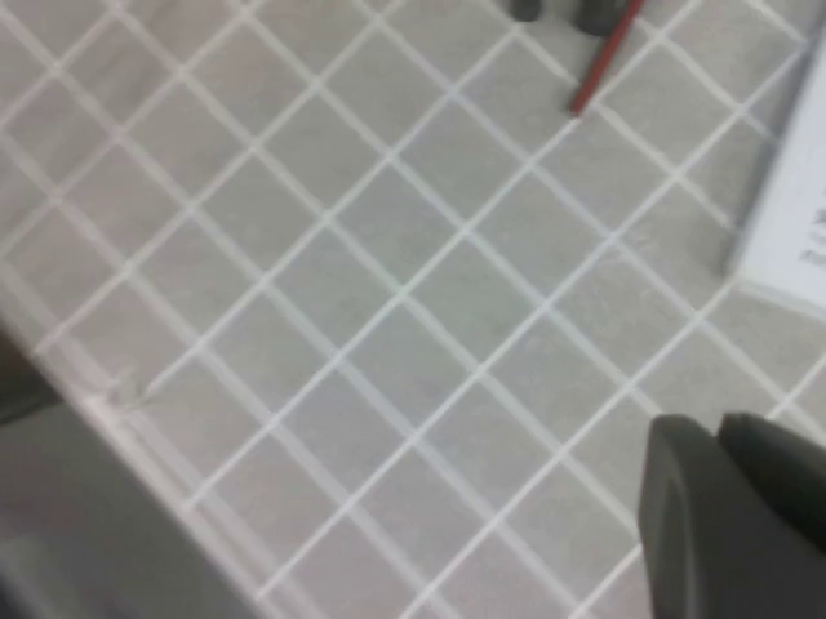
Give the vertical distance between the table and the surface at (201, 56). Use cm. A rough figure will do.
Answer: 0 centimeters
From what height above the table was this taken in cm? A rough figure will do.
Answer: 33 centimeters
